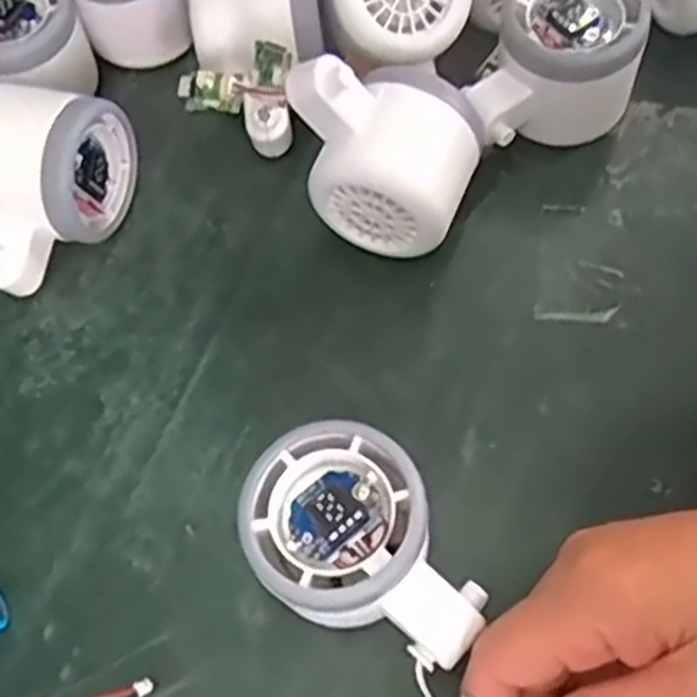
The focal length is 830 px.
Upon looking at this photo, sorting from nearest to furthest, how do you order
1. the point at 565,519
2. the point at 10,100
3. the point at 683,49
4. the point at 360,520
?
the point at 360,520, the point at 565,519, the point at 10,100, the point at 683,49

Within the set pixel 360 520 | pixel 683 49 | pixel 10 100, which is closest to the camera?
pixel 360 520

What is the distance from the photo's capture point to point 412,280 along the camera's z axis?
350 mm

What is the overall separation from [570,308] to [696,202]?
0.238ft

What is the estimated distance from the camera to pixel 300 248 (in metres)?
0.359

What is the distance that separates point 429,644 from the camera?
258 mm

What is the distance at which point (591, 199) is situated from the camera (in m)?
0.359

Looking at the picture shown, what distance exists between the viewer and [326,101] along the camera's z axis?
11.96 inches

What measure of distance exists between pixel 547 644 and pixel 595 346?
0.134 m

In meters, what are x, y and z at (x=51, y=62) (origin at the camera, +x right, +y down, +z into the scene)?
(-0.129, -0.124, 0.366)

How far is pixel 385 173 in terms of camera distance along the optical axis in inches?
12.30

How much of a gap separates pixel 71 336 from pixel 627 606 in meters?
0.242

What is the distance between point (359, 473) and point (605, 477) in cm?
10.1

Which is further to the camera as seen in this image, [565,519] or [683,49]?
[683,49]

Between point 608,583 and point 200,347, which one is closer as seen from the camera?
point 608,583

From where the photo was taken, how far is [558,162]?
14.41 inches

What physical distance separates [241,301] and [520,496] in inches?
5.48

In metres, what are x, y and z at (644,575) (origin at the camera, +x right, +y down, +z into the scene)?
(0.081, 0.062, 0.225)

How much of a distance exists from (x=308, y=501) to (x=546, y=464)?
0.099m

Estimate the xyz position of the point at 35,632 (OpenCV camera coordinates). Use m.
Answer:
(-0.112, 0.102, 0.300)

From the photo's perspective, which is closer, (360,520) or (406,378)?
(360,520)

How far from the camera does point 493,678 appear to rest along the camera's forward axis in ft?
0.803

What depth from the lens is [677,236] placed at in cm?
34.2
